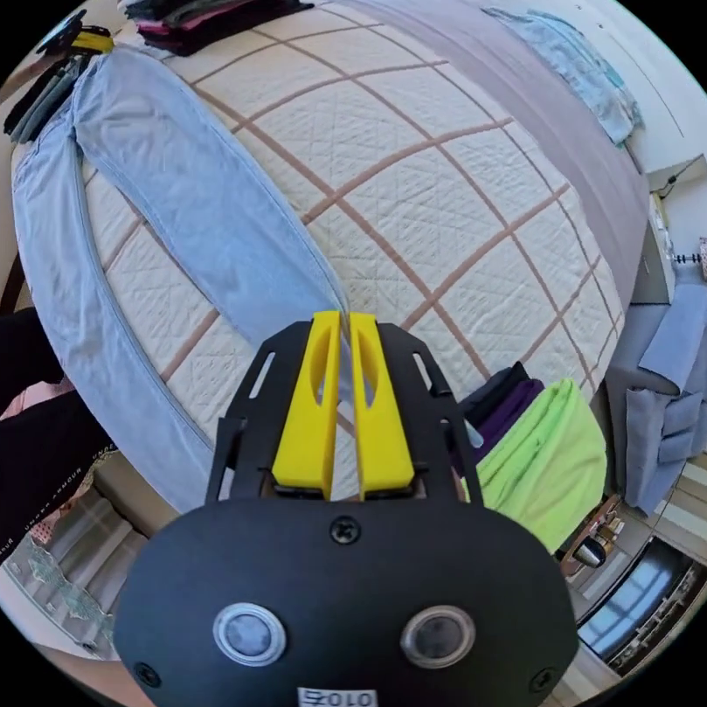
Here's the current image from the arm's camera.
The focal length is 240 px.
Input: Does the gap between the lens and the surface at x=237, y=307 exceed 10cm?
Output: Yes.
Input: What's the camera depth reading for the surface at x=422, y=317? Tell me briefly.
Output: I'd say 36.6cm.
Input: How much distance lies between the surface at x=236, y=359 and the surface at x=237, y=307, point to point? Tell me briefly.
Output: ~7.7cm
